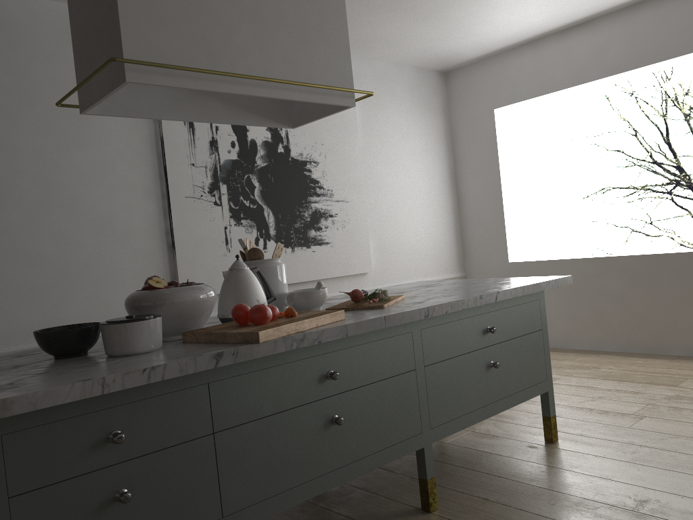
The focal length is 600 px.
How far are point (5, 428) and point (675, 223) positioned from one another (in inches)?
174

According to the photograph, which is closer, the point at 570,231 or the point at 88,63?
the point at 88,63

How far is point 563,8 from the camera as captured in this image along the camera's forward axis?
3.98m

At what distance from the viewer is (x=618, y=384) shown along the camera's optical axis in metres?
3.45

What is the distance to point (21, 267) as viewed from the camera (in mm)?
2951

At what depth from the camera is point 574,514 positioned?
1.96 metres

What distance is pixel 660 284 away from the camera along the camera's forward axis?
407 centimetres

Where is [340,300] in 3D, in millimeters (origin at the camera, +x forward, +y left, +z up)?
(2564, 25, -172)

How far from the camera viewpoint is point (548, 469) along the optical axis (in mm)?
2348

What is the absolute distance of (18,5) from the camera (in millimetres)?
3006

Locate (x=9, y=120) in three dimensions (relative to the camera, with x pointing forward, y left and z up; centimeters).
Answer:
(295, 166, 69)

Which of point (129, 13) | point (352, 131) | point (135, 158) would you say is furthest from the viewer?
point (352, 131)

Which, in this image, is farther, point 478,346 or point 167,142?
point 167,142

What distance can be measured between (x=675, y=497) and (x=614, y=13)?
3.36 m

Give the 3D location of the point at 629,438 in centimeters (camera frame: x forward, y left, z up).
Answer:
(259, -122, -77)

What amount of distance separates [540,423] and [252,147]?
7.69ft

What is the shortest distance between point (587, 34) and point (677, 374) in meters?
2.41

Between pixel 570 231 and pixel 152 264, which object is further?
pixel 570 231

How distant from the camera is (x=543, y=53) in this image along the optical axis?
455 centimetres

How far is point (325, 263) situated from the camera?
4.19 metres

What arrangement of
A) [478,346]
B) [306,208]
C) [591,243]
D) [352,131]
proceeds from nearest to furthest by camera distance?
[478,346]
[306,208]
[352,131]
[591,243]

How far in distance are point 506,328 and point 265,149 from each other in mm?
2127

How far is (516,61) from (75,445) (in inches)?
172
